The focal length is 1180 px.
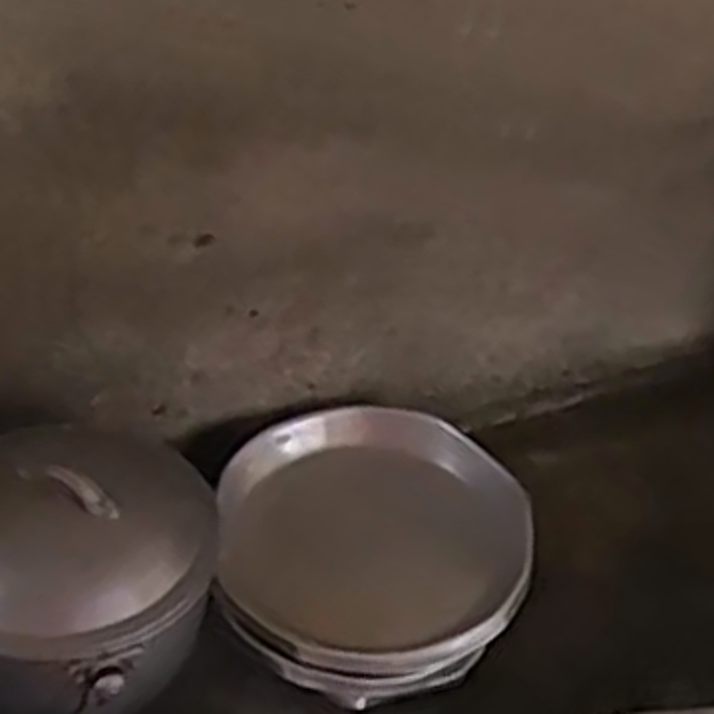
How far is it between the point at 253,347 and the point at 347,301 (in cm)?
6.8

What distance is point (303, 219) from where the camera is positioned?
72.5 cm

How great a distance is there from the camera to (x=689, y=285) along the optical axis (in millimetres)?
888

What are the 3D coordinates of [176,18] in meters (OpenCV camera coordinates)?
(-0.095, -0.177, 0.611)

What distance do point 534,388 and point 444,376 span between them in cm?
8.5

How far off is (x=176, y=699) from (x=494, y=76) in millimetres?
407

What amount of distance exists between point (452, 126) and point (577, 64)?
87mm

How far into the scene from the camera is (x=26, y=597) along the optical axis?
608 millimetres

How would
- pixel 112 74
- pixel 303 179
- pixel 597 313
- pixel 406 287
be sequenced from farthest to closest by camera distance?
pixel 597 313
pixel 406 287
pixel 303 179
pixel 112 74

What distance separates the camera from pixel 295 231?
0.728 m

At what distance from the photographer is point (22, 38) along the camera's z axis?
1.903ft

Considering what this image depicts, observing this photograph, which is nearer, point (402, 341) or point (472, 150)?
point (472, 150)

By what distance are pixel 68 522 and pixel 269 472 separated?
0.611 feet

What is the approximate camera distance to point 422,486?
2.443ft

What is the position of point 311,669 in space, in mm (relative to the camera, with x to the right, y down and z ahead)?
(-26, 178, 681)

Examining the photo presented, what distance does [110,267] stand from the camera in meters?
0.685

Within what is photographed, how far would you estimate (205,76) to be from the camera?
2.100 ft

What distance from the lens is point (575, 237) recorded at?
819mm

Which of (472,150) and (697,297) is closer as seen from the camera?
(472,150)

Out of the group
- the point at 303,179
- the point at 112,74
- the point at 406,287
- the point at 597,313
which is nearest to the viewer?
the point at 112,74

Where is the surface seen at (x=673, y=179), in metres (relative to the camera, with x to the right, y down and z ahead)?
(0.220, -0.123, 0.818)

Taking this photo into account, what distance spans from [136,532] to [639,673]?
12.36 inches

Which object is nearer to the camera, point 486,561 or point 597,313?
point 486,561
